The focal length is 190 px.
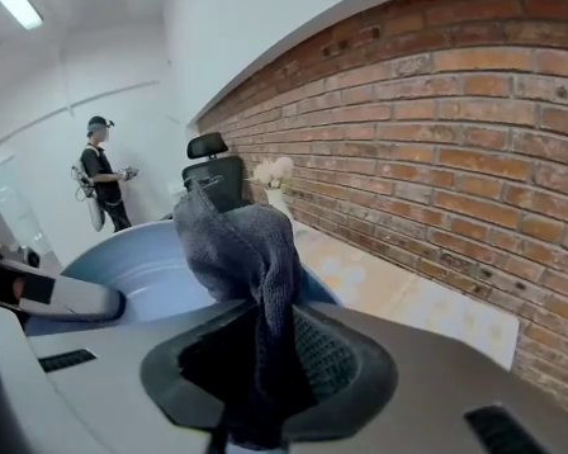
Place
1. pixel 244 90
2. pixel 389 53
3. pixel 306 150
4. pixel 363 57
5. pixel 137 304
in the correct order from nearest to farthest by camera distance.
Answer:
pixel 137 304
pixel 389 53
pixel 363 57
pixel 306 150
pixel 244 90

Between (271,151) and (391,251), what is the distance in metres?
0.830

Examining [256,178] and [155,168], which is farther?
[155,168]

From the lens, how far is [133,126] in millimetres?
2019

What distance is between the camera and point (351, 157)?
66.7cm

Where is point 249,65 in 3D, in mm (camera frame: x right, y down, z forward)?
(-148, -723, 673)

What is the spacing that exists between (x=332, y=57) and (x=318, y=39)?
10.2 cm

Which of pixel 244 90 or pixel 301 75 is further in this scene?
pixel 244 90

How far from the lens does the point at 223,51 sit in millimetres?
770

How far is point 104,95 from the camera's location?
1622 mm

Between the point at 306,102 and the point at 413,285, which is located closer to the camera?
the point at 413,285

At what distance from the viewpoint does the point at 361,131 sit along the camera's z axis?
1.918ft

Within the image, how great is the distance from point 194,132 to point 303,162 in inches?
93.41

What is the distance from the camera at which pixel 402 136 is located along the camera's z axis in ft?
1.590

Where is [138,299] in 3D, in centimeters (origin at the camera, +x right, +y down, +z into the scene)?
(-11.8, 6.4, 13.1)

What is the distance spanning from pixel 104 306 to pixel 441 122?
0.694 m

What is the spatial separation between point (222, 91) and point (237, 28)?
48.9 cm

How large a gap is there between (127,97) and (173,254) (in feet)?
10.627

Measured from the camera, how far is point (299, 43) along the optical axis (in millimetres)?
577

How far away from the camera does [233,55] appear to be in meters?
0.713

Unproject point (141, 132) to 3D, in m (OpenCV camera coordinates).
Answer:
(-2.040, -1.308, 2.110)

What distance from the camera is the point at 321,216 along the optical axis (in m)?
0.957

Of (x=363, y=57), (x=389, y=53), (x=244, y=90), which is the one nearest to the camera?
(x=389, y=53)
